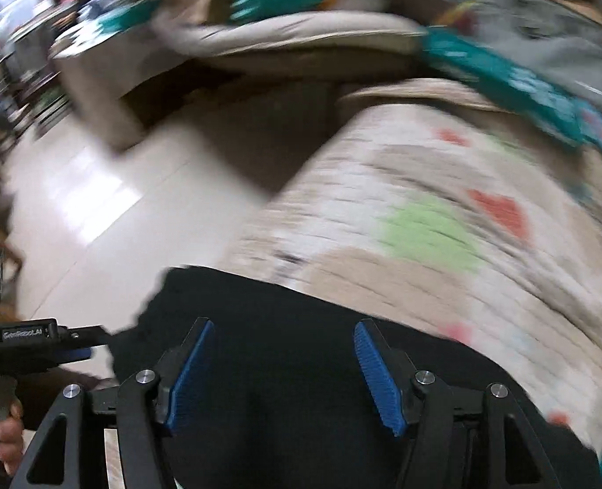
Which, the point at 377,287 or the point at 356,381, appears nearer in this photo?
the point at 356,381

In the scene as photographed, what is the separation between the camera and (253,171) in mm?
736

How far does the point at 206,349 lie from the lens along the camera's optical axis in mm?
100

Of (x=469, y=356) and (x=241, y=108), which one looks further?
(x=241, y=108)

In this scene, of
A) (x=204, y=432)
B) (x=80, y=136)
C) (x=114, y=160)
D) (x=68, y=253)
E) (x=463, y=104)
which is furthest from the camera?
(x=80, y=136)

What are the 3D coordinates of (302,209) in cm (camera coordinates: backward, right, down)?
(-23.7, 0.1, -3.1)

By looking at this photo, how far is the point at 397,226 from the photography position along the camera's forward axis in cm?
21.4

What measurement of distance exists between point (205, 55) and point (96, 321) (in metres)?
0.653

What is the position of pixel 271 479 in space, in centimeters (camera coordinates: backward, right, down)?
(-10.0, -1.3, 12.0)

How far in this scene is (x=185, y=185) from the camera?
28.07 inches

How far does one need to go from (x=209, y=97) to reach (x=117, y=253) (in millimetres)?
705

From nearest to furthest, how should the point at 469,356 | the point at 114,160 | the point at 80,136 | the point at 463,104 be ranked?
the point at 469,356 < the point at 463,104 < the point at 114,160 < the point at 80,136

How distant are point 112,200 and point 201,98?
0.521 metres

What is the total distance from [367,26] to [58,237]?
3.217 ft

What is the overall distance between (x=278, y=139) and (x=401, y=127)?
58.8cm

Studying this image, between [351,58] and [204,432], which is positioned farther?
[351,58]

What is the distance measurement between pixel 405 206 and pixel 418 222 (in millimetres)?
19

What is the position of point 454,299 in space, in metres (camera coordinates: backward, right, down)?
(-0.181, 0.117, 0.041)

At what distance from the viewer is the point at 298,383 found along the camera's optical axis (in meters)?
0.139

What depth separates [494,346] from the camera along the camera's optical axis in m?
0.163

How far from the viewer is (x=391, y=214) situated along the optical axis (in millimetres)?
222

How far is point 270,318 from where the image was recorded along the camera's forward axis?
0.171m

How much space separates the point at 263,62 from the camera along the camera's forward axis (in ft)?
1.280
